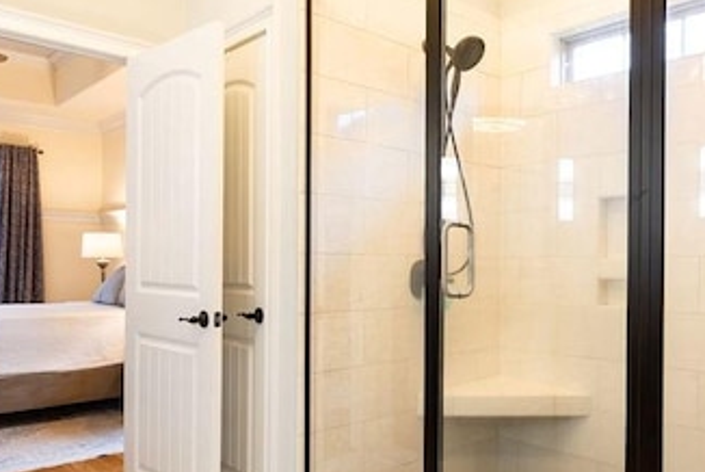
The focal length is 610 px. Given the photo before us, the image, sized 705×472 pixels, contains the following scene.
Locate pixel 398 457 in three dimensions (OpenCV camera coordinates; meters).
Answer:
(0.19, 0.88, 2.38)

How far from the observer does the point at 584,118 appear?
100 inches

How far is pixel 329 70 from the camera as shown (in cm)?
249

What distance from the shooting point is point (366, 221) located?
2513 millimetres

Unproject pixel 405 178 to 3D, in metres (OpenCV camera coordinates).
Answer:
(0.22, -0.22, 2.41)

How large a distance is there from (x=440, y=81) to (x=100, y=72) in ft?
16.0

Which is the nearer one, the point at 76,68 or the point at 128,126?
the point at 128,126

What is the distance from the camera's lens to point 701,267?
2.06m

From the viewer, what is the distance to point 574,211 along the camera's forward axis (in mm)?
2539

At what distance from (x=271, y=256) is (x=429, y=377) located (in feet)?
2.70

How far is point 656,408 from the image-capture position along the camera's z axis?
131cm

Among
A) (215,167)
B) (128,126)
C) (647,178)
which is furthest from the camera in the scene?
(128,126)

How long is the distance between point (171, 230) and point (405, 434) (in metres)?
1.24

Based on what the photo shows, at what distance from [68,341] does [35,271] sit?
2.66 m

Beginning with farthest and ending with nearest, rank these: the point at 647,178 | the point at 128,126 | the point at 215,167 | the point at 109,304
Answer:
the point at 109,304 > the point at 128,126 > the point at 215,167 > the point at 647,178

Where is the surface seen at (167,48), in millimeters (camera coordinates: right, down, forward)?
(-698, -737, 2732)

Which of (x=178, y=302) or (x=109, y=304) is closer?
(x=178, y=302)

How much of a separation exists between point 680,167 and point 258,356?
1806 mm

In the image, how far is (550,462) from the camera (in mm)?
2530

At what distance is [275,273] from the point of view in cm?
246

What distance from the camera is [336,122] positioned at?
8.21 feet

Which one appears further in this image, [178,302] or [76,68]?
[76,68]

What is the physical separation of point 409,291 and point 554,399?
831 millimetres
